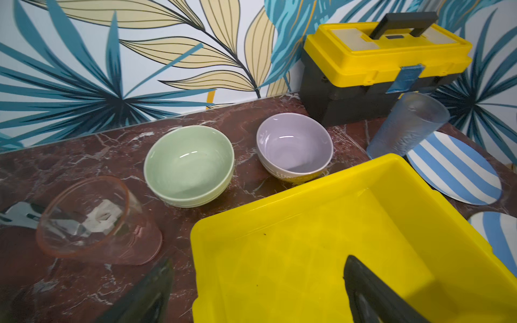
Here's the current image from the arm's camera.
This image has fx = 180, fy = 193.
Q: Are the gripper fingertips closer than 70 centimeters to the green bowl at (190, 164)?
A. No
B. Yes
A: B. Yes
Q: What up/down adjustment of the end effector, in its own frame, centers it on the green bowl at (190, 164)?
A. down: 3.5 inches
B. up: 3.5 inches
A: A. down: 3.5 inches
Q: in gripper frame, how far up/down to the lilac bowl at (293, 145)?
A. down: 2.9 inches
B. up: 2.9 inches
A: A. down: 2.9 inches
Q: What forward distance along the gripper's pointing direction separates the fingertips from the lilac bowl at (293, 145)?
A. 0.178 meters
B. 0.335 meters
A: B. 0.335 meters
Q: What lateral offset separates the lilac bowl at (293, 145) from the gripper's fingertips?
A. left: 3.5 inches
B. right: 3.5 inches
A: B. right: 3.5 inches
